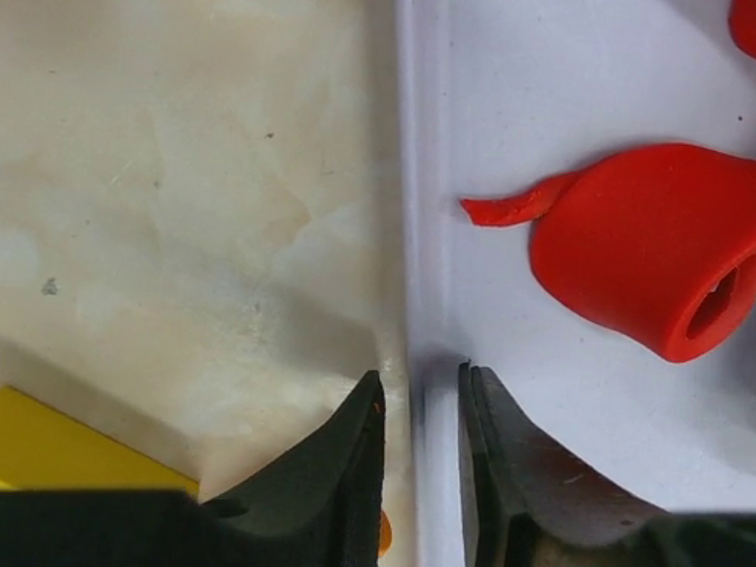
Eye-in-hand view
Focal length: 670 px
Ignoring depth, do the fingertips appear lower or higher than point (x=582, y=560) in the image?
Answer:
In the image, the fingertips appear higher than point (x=582, y=560).
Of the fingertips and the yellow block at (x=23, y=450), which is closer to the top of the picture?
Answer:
The fingertips are nearer the top of the picture than the yellow block at (x=23, y=450).
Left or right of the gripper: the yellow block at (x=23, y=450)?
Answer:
Confirmed: left.
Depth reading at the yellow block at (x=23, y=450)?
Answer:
Around 136 mm.
